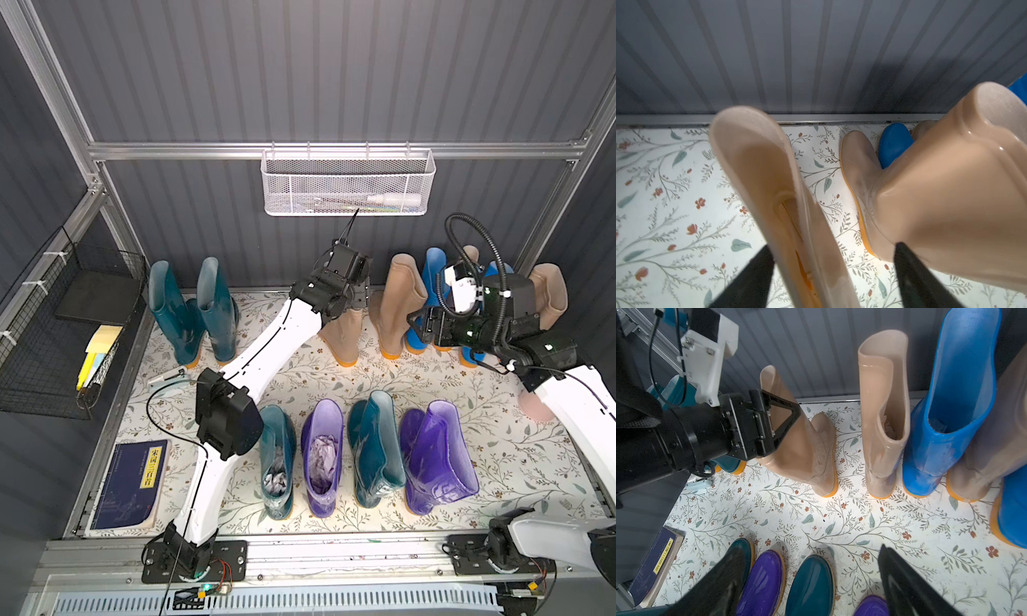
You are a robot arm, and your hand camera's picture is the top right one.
Along the viewing direction, how far away is the floral counter located at x=652, y=213? [cm]
29.9 cm
Please tell me the depth of the spot at x=667, y=104 as seen from the camera. [cm]
36.9 cm
Report the point-to-point distance between the floral counter located at x=652, y=213 and the spot at x=660, y=113. [cm]
20.3 cm
Need to know the nearer one: the spot at x=821, y=74 or the spot at x=936, y=262.
the spot at x=936, y=262
Estimate how far the spot at x=629, y=135 lies from the spot at x=783, y=104 in the physical scene. [cm]
28.2 cm
depth from camera for the spot at x=783, y=104
[cm]
40.5 cm
20 cm: is the spot at x=911, y=71 farther than that from the camera?
yep
depth of the spot at x=629, y=135
[cm]
34.2 cm
